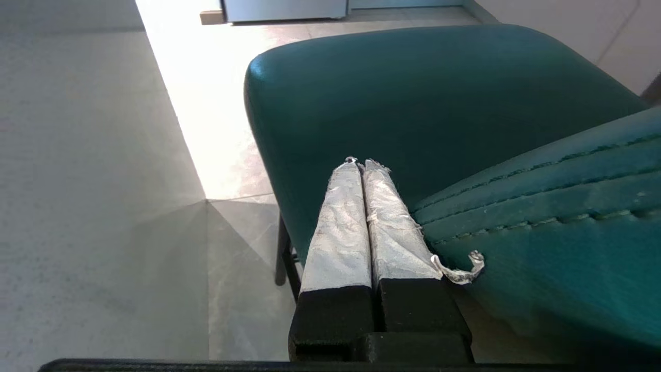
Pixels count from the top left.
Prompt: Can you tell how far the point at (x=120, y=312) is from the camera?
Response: I'd estimate 0.414 m.

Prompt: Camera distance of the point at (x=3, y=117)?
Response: I'd estimate 0.261 m.

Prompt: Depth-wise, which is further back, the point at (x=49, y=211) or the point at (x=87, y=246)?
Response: Probably the point at (x=87, y=246).

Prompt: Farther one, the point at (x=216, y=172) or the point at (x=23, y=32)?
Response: The point at (x=216, y=172), it's more distant.

